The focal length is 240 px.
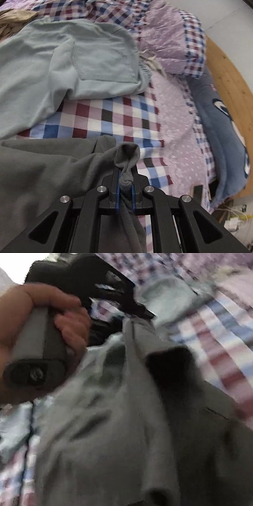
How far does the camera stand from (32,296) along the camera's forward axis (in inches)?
6.96

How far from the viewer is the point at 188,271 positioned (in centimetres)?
74.0

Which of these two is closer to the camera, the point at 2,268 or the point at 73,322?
the point at 73,322

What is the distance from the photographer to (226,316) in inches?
15.60

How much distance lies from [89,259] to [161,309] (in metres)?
0.38

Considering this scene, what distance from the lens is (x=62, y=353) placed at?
0.523ft

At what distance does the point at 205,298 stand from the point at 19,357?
46.1cm

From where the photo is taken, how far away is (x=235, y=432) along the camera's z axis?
6.26 inches

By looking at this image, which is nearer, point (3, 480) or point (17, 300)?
point (17, 300)

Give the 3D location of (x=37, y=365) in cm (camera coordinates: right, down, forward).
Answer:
(-5.7, -1.0, 14.5)

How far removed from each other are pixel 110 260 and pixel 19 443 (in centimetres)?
84.2

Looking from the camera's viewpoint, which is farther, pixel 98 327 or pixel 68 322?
pixel 98 327

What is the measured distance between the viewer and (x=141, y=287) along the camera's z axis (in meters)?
0.79

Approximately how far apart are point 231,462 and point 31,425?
1.319 ft

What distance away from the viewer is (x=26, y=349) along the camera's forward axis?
0.473 ft

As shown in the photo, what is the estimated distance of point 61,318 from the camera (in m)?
0.18

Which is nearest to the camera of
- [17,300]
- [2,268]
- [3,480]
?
[17,300]

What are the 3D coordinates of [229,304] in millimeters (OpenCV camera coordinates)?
(197, -158, 430)

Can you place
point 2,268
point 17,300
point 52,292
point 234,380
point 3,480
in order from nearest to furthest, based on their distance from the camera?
point 17,300 → point 52,292 → point 234,380 → point 3,480 → point 2,268

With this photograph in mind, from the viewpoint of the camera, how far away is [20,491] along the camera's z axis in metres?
0.32

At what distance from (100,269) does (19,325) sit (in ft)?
0.40

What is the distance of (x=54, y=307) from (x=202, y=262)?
694mm

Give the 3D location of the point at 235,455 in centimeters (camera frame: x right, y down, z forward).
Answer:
(7.6, 5.2, 14.8)
